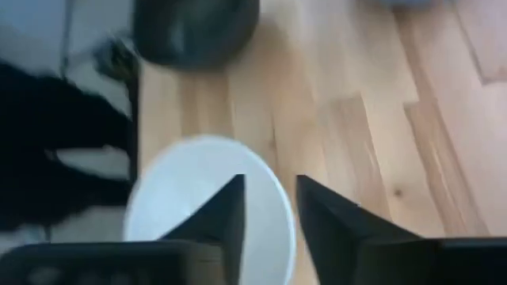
The lateral offset of the white top bowl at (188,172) from the gripper fingertips is 0.068 m to the left.
The axial distance from the jaws to the white top bowl is 0.110 m.
